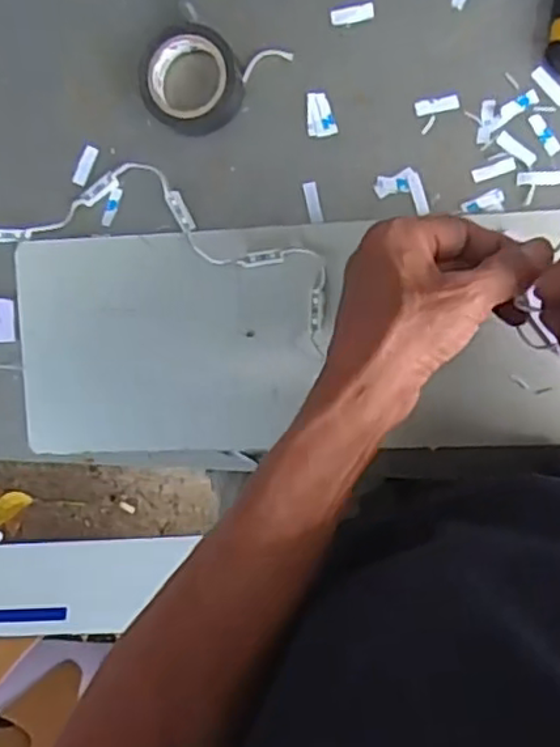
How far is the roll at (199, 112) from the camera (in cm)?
46.4
